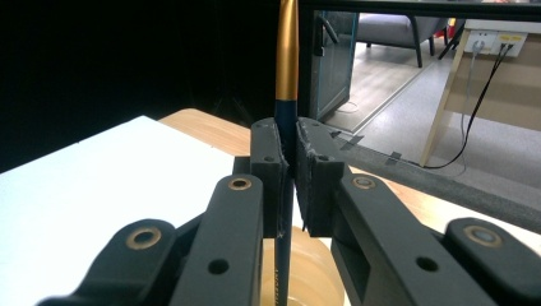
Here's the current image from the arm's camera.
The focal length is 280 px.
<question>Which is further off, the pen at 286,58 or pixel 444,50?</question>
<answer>Pixel 444,50.</answer>
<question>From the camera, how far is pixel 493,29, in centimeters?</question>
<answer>Roughly 104.0 centimeters.</answer>
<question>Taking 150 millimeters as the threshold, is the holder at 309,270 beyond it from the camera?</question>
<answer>Yep.</answer>
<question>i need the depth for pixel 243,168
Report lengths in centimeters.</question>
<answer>Roughly 9.4 centimeters.</answer>
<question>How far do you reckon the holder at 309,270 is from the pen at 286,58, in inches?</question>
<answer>Roughly 5.9 inches.</answer>
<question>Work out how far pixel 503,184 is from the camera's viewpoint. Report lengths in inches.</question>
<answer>Roughly 53.4 inches.</answer>
